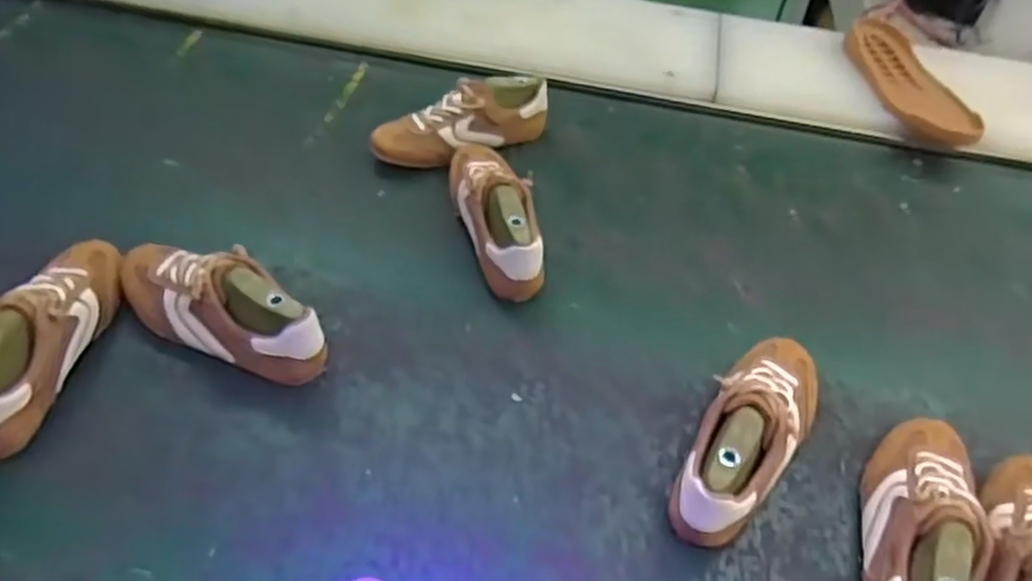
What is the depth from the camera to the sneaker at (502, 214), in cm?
86.3
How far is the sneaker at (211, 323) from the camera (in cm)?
72.0
